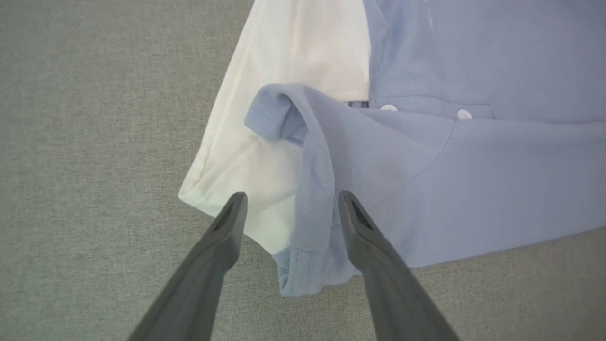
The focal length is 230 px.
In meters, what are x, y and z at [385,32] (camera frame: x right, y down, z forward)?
(0.062, -0.095, 0.167)

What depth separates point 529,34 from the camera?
0.21 metres

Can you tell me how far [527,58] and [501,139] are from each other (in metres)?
0.11

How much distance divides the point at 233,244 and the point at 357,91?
128mm

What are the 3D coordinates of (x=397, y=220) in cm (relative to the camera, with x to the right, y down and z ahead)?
(6.0, 3.5, 14.4)

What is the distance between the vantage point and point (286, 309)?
15.1 cm

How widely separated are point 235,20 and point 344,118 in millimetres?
128

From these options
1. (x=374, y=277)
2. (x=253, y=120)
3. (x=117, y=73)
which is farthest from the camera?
(x=117, y=73)

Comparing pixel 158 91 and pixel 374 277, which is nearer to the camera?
pixel 374 277

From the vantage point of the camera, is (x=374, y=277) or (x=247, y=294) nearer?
(x=374, y=277)

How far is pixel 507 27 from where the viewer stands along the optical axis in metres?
0.21

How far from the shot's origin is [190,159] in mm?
154

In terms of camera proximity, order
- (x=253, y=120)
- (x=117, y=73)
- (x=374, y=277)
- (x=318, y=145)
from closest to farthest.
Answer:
1. (x=374, y=277)
2. (x=318, y=145)
3. (x=253, y=120)
4. (x=117, y=73)

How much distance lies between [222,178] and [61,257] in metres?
0.11

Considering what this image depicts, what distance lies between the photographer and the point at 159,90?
16.1 cm

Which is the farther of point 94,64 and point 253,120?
point 94,64

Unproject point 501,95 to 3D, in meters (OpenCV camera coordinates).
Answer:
(0.169, -0.057, 0.189)

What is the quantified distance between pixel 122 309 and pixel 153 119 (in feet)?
0.40

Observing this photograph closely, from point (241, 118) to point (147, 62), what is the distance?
8.5 centimetres

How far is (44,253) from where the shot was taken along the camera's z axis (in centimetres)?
13.7

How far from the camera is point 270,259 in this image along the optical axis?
151mm

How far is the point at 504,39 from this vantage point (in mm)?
205

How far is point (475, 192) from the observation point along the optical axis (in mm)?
161
